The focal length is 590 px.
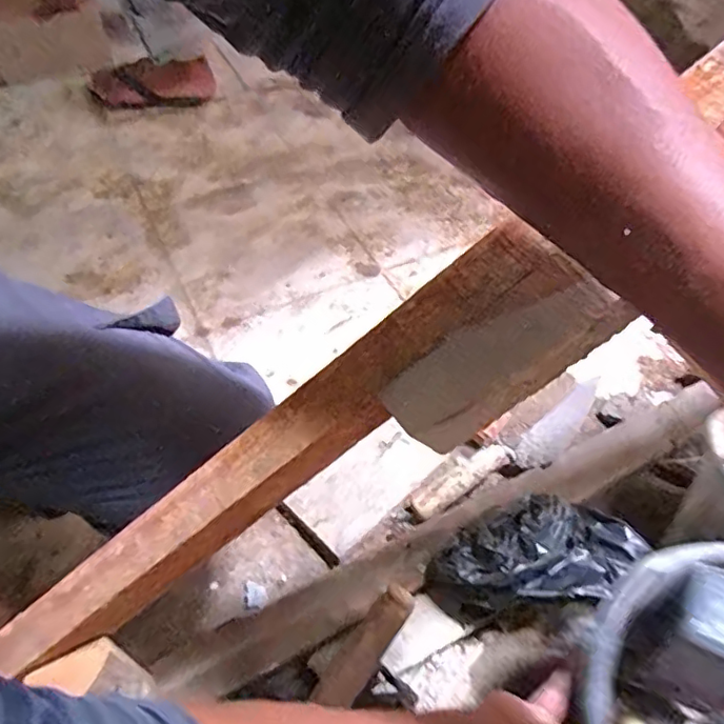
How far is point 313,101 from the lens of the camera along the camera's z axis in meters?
1.220

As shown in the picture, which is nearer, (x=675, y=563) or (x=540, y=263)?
(x=540, y=263)

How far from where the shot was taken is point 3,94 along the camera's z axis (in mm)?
1171

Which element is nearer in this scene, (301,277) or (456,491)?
(456,491)

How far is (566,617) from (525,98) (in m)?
0.579

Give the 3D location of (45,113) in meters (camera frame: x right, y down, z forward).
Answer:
(-0.613, -0.482, 1.147)

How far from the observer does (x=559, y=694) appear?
17.63 inches

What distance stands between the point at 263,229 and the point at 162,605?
1.991 feet

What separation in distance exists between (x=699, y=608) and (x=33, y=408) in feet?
1.673

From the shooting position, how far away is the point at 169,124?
1145 millimetres

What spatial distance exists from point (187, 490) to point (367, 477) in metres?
0.383

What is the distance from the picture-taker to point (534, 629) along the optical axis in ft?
2.049

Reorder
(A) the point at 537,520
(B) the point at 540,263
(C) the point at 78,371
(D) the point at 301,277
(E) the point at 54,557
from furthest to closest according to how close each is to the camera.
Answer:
(D) the point at 301,277 → (E) the point at 54,557 → (A) the point at 537,520 → (C) the point at 78,371 → (B) the point at 540,263

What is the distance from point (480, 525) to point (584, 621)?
153 mm

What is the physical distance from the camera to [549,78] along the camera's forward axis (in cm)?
19.9

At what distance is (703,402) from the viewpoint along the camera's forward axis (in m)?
0.740

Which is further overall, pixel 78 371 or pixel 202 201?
pixel 202 201

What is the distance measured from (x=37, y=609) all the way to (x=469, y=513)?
0.433 m

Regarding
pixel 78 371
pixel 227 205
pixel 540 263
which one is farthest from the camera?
pixel 227 205

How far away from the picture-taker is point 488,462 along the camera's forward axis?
27.68 inches

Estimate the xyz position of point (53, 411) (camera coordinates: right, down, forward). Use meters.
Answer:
(-0.229, 0.037, 0.439)

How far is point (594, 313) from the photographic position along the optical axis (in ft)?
0.918

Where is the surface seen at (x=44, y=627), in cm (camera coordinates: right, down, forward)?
(-19.9, 16.7, 37.2)
